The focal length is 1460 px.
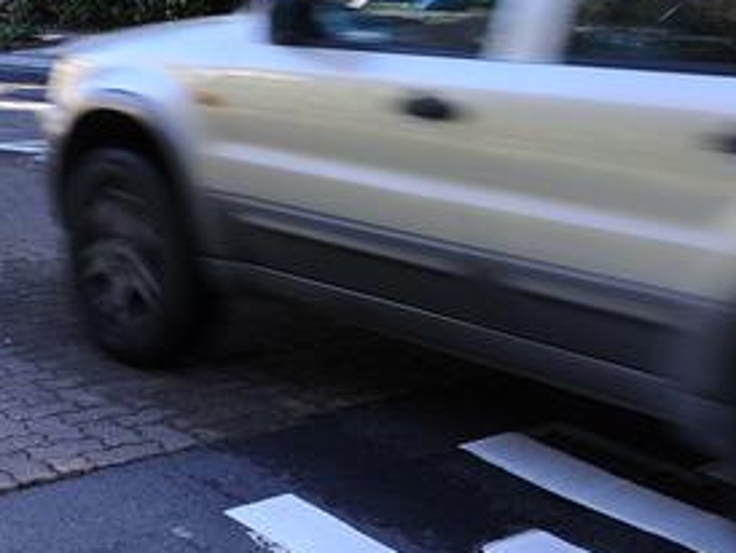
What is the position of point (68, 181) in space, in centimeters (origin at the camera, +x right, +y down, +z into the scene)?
(-117, -37, 565)

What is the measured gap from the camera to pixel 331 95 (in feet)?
14.8

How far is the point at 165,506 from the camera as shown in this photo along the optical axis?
4320 millimetres

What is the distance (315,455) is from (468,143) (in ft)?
4.05

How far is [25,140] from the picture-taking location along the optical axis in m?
12.7

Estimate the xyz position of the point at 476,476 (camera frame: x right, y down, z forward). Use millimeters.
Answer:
(322, 604, 4612)

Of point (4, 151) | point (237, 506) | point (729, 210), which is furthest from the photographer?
point (4, 151)

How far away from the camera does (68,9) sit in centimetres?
2734

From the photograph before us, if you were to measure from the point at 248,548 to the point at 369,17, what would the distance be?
1.66 meters

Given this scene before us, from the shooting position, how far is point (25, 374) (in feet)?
18.0

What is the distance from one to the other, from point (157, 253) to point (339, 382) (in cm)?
83

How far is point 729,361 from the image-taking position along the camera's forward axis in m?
3.60

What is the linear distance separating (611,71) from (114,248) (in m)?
2.30

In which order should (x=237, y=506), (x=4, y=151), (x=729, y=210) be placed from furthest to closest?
(x=4, y=151), (x=237, y=506), (x=729, y=210)

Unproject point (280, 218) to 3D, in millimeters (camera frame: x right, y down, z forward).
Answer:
(-283, -187, 4745)

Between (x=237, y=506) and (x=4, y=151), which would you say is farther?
(x=4, y=151)

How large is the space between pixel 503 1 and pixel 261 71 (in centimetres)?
95

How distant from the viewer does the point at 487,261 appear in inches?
162

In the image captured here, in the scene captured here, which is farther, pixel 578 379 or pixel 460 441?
pixel 460 441

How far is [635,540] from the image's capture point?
4.20 metres

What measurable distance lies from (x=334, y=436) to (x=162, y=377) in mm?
861

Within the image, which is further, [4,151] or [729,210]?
[4,151]

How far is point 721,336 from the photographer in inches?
142
